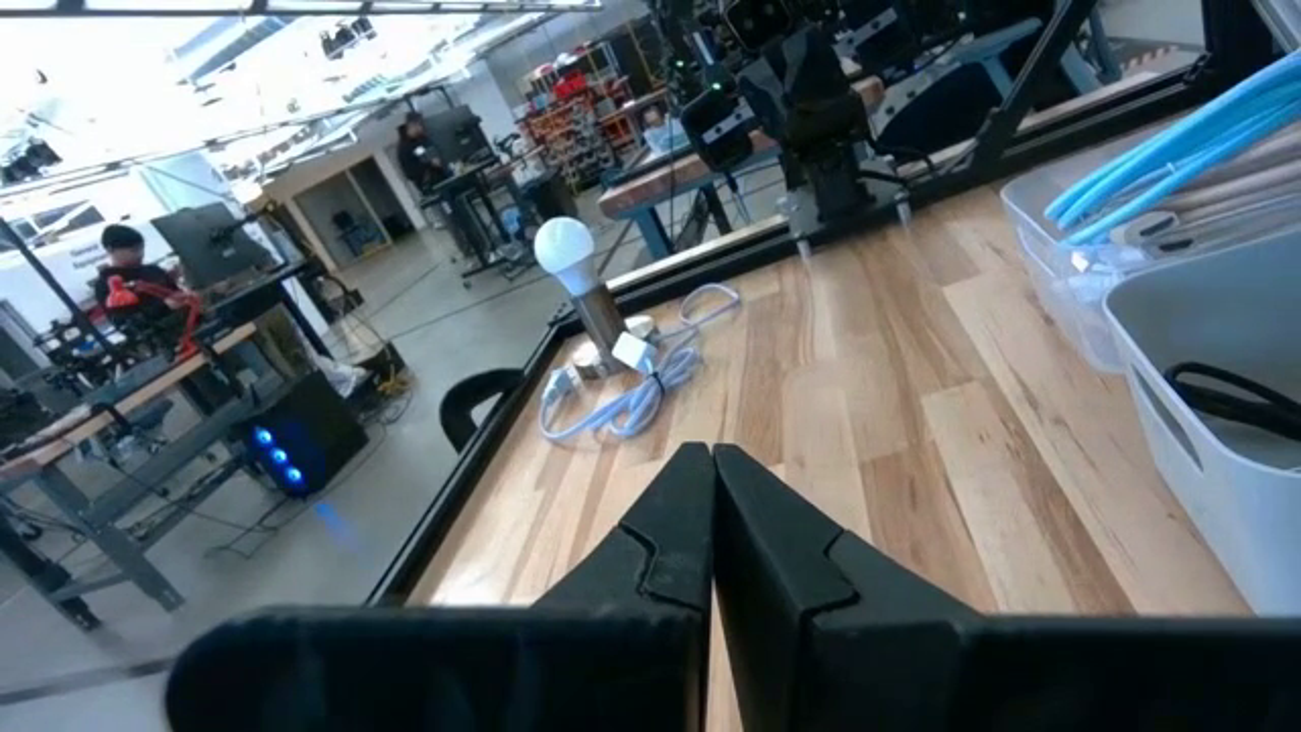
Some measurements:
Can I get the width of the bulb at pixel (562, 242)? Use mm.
55mm

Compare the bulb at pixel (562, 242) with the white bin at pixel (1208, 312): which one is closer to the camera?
The white bin

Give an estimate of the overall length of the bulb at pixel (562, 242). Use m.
0.078m

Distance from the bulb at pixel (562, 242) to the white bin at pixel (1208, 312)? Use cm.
50.4cm

